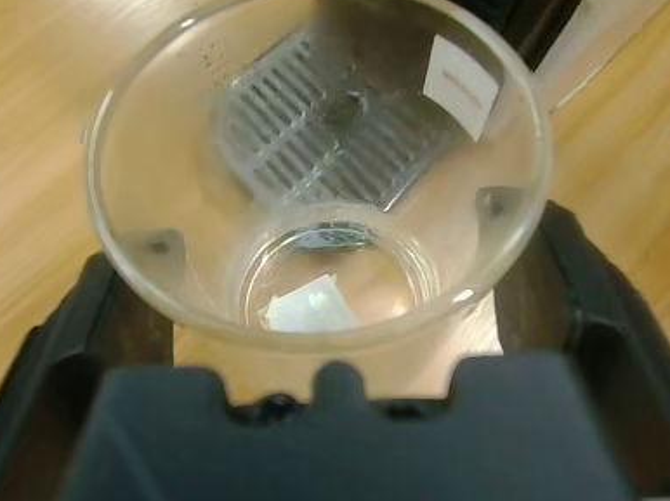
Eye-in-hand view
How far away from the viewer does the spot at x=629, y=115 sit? 24.6 cm.
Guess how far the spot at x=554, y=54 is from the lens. 16.1 cm.
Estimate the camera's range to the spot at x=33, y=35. 23.7 cm.
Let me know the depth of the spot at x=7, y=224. 21.1 cm.
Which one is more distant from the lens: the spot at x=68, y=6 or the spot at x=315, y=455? The spot at x=68, y=6.
